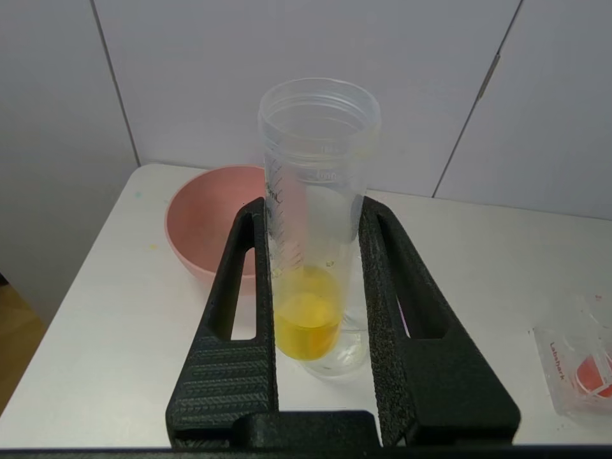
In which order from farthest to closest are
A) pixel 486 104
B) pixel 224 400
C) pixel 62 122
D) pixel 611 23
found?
1. pixel 62 122
2. pixel 486 104
3. pixel 611 23
4. pixel 224 400

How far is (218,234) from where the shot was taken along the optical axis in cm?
47.3

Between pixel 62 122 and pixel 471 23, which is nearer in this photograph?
pixel 471 23

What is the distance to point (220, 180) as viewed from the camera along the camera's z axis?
0.455m

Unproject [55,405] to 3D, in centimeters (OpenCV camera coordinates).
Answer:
(-22.6, 15.9, 35.6)

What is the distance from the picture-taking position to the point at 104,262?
455 millimetres

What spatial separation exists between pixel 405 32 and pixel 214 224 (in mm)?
279

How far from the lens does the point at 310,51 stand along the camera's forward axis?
410 millimetres

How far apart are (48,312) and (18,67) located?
0.757 m

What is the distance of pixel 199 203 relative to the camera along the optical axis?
1.472ft

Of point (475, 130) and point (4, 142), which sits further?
point (4, 142)

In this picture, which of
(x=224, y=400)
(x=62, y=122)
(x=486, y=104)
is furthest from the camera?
(x=62, y=122)

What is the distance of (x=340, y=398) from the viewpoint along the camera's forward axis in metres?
0.384

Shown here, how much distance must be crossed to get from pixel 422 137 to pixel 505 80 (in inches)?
3.88

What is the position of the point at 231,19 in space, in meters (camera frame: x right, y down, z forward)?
(-0.072, -0.204, 0.392)

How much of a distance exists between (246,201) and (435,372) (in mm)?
421

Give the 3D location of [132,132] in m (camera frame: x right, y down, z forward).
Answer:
(-0.223, -0.124, 0.513)

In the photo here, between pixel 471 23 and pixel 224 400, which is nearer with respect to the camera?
pixel 224 400

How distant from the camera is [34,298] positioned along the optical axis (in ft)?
3.083

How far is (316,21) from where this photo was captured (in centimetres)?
38.8

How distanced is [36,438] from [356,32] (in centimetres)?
46.5

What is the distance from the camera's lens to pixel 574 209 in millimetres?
542

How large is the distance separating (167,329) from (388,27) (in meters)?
0.364
